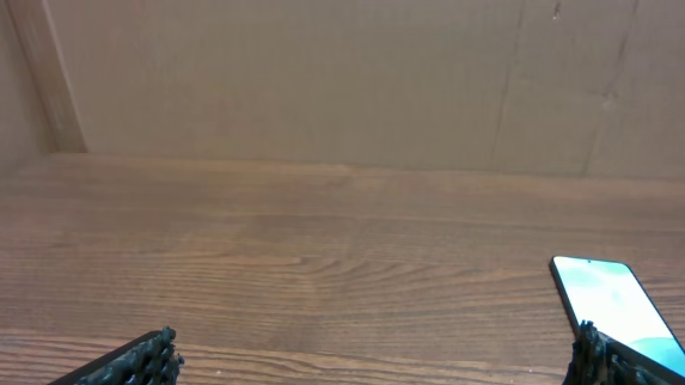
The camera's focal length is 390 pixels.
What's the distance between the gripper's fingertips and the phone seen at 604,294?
0.34 m
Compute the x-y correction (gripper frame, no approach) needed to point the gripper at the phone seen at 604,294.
0.22 m right; 0.15 m down
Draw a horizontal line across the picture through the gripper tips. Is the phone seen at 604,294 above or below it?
above
